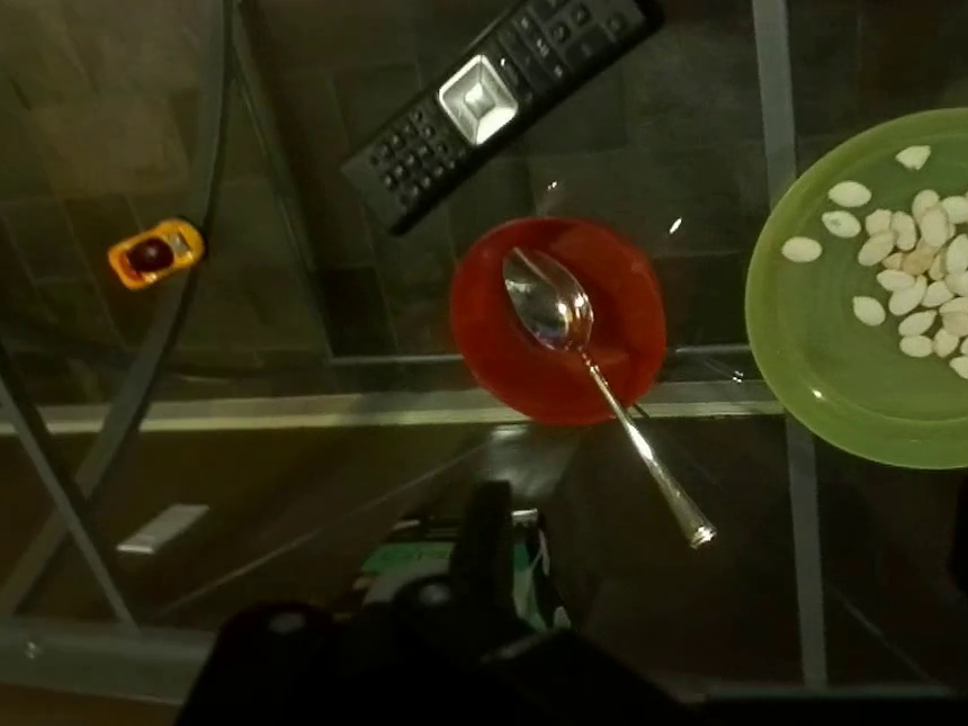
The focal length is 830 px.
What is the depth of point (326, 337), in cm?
147.4
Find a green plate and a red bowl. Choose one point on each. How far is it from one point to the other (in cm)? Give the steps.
Green plate: pixel (824, 388), depth ~ 46.2 cm
Red bowl: pixel (481, 348), depth ~ 49.0 cm
Gap across the image ~ 19.7 cm
Depth gap = 49.0 - 46.2 = 2.8 cm
Total distance = sqrt(gap across the image**2 + depth gap**2) = sqrt(19.7**2 + 2.8**2) = 19.9 cm
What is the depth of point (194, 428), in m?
1.605
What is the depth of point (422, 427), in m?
1.402
